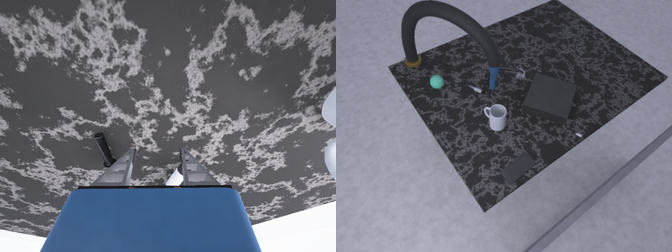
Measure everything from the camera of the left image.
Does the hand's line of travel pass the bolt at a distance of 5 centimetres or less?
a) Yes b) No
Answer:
b
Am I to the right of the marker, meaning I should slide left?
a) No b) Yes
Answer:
a
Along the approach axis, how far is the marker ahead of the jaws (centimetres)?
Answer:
0.9 centimetres
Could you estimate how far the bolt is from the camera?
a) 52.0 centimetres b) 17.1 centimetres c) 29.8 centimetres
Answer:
b
